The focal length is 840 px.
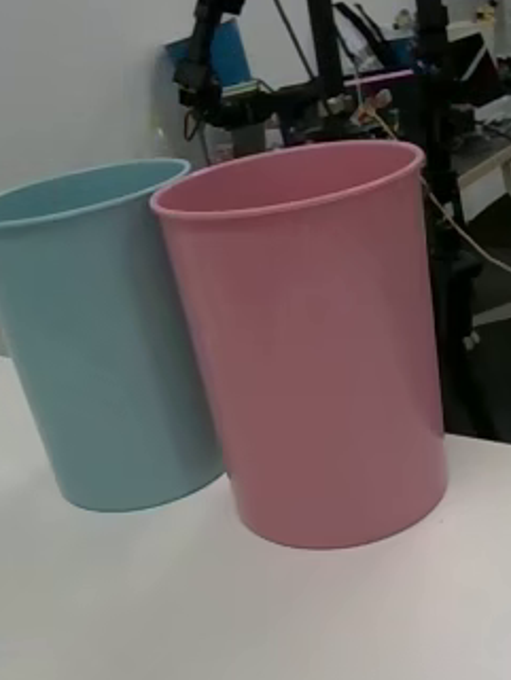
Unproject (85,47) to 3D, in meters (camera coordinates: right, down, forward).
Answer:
(-0.391, -0.676, 1.960)

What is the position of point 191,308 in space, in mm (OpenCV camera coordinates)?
(-37, -18, 494)

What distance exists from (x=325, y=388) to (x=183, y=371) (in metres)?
0.143

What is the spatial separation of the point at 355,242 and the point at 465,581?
0.658ft

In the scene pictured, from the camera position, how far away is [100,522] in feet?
1.955

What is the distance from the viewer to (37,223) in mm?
517

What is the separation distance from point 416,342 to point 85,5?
1721 mm

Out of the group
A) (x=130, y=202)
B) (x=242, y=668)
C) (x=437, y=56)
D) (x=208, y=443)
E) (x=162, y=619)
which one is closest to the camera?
(x=242, y=668)

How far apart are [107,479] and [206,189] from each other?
0.704 ft

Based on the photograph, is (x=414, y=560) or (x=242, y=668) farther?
(x=414, y=560)

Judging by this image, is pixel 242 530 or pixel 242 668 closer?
pixel 242 668

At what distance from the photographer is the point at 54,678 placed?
456mm

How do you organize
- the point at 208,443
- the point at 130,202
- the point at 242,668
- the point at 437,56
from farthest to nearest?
the point at 437,56 → the point at 208,443 → the point at 130,202 → the point at 242,668

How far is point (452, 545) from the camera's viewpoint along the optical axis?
0.494 meters

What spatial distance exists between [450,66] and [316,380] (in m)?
0.648

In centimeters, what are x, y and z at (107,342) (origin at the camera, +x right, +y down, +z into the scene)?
(-9.7, 0.2, 55.2)

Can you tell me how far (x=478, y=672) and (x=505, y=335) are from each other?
242.8 centimetres

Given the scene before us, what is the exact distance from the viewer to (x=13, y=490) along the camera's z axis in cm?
66.1

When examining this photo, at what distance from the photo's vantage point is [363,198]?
0.436 metres

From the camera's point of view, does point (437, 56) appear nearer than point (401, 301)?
No

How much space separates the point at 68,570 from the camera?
548 millimetres

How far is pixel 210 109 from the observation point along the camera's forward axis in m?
1.230

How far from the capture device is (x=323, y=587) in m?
0.482
